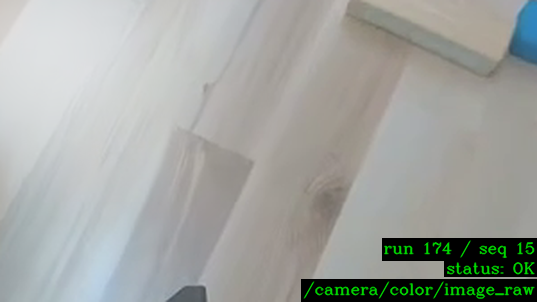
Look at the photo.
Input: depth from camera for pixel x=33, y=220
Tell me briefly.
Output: Estimated at 241 mm.
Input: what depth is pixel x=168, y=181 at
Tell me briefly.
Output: About 254 mm.
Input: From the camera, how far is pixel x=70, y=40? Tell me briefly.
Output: Its depth is about 273 mm.
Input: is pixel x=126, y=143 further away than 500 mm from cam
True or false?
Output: false
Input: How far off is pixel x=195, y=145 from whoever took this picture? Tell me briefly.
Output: 261 mm from the camera.
